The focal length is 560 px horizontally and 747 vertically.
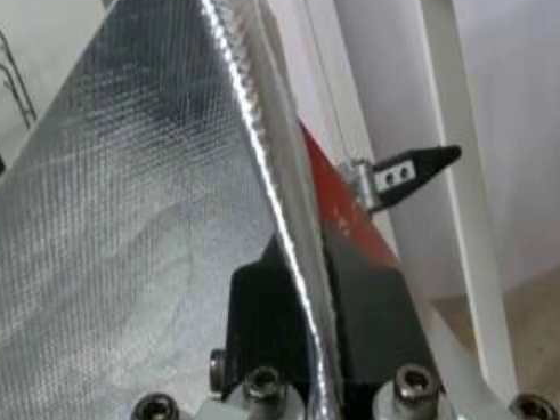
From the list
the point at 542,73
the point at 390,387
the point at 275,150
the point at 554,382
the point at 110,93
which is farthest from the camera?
the point at 542,73

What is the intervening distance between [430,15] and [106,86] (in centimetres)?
75.0

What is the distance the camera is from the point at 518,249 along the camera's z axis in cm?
137.1

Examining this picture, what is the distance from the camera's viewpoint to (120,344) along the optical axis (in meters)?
0.168

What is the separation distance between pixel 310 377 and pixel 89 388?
0.090m

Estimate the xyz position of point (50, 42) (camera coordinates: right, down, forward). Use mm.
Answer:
(-1219, -663, 2887)

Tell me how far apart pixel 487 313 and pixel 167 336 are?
842 millimetres

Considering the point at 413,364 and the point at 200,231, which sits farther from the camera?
the point at 200,231

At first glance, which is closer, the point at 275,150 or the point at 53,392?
the point at 275,150

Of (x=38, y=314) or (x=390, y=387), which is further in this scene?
(x=38, y=314)

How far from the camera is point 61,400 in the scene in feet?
0.538

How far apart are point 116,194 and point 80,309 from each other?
29mm

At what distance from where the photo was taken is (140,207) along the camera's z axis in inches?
6.51

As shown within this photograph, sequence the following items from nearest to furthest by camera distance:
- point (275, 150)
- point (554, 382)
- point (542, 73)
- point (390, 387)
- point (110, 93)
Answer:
point (390, 387) → point (275, 150) → point (110, 93) → point (554, 382) → point (542, 73)

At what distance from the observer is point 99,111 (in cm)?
15.7

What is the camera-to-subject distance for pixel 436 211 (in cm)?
141.0

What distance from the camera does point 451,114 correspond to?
86.1 cm

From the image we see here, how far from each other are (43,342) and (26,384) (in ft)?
0.035

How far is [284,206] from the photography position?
0.376 feet

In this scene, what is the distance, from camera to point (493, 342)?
92.3 cm

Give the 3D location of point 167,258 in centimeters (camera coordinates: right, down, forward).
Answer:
(-3.5, 1.1, 16.9)

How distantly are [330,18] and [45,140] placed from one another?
3.251 feet

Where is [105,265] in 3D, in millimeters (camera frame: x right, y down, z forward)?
(-54, 13, 167)
